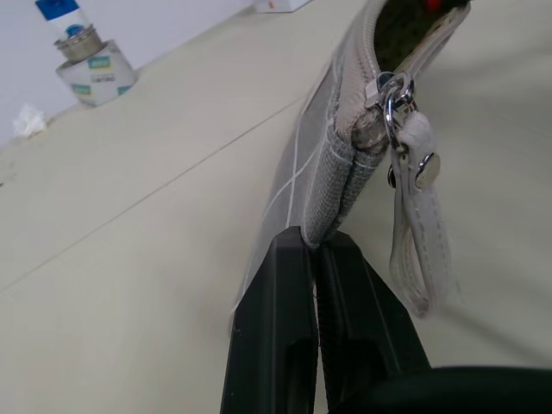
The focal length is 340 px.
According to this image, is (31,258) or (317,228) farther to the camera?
(31,258)

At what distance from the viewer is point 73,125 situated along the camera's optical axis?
0.461m

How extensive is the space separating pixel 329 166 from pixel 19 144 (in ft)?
1.892

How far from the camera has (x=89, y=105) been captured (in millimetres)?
490

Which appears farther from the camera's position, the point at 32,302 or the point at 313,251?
the point at 32,302

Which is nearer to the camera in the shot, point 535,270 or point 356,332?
point 356,332

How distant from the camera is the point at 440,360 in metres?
0.116

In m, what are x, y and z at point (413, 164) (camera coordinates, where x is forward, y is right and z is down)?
(0.067, 0.027, -0.009)

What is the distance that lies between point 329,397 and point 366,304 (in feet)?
0.070

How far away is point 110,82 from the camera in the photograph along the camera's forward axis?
0.470m

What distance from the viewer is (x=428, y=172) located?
68mm

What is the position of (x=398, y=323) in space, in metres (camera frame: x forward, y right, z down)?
(0.062, 0.023, 0.021)

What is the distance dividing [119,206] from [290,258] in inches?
9.19

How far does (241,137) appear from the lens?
0.913ft

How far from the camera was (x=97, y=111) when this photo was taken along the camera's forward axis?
1.538 feet

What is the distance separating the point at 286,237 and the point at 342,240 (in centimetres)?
1.3

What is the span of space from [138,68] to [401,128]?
581 millimetres

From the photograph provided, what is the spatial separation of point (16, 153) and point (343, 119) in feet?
1.797

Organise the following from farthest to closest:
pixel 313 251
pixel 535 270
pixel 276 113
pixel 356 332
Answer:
1. pixel 276 113
2. pixel 535 270
3. pixel 313 251
4. pixel 356 332

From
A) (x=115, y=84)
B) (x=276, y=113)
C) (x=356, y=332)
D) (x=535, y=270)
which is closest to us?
(x=356, y=332)

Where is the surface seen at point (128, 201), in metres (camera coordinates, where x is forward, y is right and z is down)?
(0.269, -0.117, -0.006)

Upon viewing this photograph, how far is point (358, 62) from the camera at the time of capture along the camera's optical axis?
74mm

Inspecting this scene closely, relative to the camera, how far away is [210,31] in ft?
1.855
